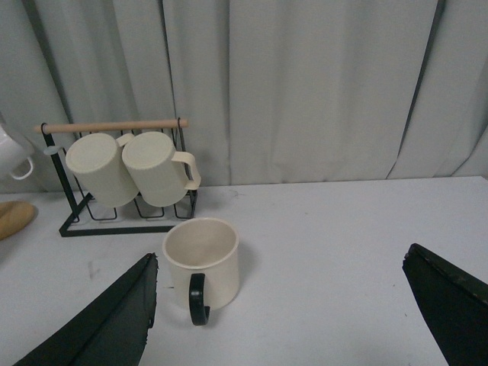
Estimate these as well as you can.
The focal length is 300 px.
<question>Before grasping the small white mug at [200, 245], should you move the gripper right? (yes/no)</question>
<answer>no</answer>
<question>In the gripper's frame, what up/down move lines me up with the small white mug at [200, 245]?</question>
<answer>8.8in down</answer>
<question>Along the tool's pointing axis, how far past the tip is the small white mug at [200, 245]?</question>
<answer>~10.3in</answer>
